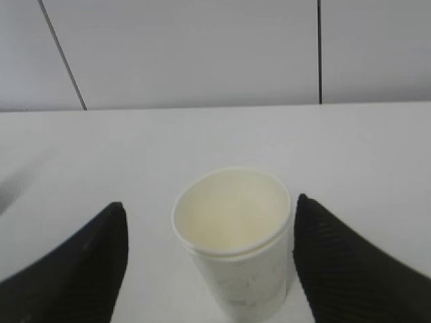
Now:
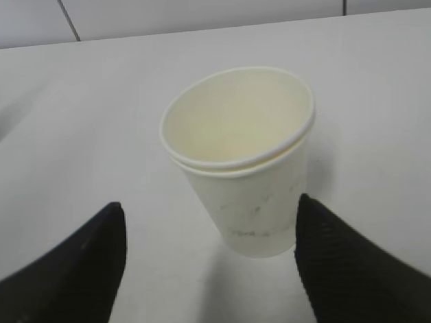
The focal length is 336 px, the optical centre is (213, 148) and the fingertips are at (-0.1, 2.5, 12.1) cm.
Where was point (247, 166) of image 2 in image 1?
[241, 253]
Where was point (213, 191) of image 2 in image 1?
[214, 271]
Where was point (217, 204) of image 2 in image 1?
[216, 280]
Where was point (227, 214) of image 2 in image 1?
[224, 288]
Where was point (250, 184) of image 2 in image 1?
[243, 265]
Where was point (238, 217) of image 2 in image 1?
[232, 291]
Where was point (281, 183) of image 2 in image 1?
[267, 263]
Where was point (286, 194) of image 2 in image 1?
[270, 273]
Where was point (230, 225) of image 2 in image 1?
[226, 296]
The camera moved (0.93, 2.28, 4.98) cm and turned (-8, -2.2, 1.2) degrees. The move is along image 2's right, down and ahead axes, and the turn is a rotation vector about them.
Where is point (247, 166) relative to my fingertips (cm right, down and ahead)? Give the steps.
Match in image 1: (241, 253)
Lens distortion: small
Without the rotation = (241, 253) rotated by (8, 2.2, -1.2) degrees = (255, 203)
Parallax in y = 203 - 166 = 37 px
Pixels from centre = 203 - 148 = 55 px
Depth = (focal length × move down - pixels from centre × move ahead) / parallax = (336 × 2.28 - 55 × 4.98) / 37 = (766.08 - 273.9) / 37 = 492.18 / 37 = 13.3 cm
Right of the camera = (x - centre x) × depth / focal length = (247 - 213) × 13.3 / 336 = 1.3 cm
Down from the camera = (y - centre y) × depth / focal length = (166 - 148) × 13.3 / 336 = 0.7 cm
Offset = (right, down, depth) - fingertips = (1.3, 0.7, 13.3) - (-0.1, 2.5, 12.1) = (1.4, -1.8, 1.2) cm
Between the fingers? no
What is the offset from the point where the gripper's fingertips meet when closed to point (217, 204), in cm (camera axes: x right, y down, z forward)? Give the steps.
Match in image 1: (216, 280)
Lens distortion: small
Without the rotation = (216, 280) rotated by (8, 2.2, -1.2) degrees = (231, 228)
Parallax in y = 228 - 204 = 24 px
Pixels from centre = 228 - 148 = 80 px
Depth = (focal length × move down - pixels from centre × move ahead) / parallax = (336 × 2.28 - 80 × 4.98) / 24 = (766.08 - 398.4) / 24 = 367.68 / 24 = 15.3 cm
Right of the camera = (x - centre x) × depth / focal length = (217 - 213) × 15.3 / 336 = 0.2 cm
Down from the camera = (y - centre y) × depth / focal length = (204 - 148) × 15.3 / 336 = 2.6 cm
Offset = (right, down, depth) - fingertips = (0.2, 2.6, 15.3) - (-0.1, 2.5, 12.1) = (0.3, 0.1, 3.2) cm
Between the fingers? no
